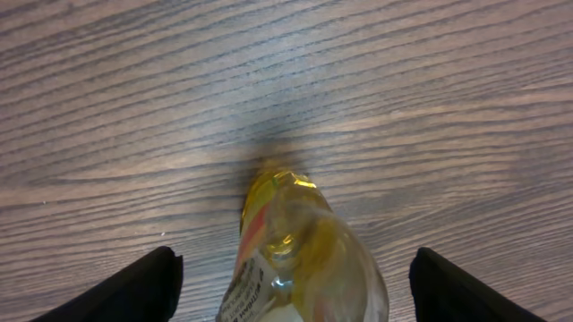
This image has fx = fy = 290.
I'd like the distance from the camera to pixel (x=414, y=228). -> 0.208 meters
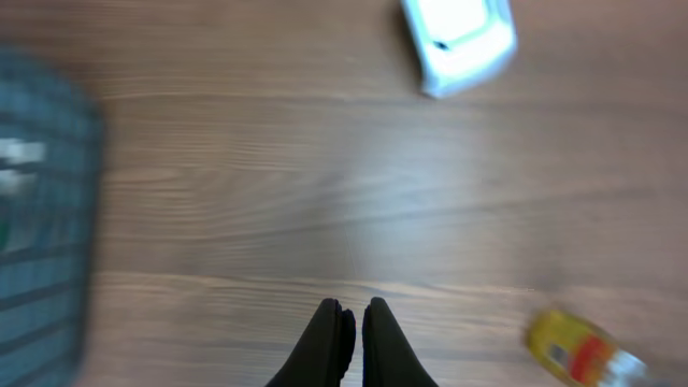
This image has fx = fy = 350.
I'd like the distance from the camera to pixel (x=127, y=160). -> 0.408 meters
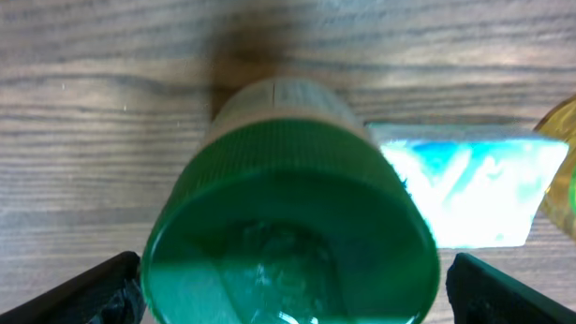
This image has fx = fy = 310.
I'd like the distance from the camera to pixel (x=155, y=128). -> 0.138 meters
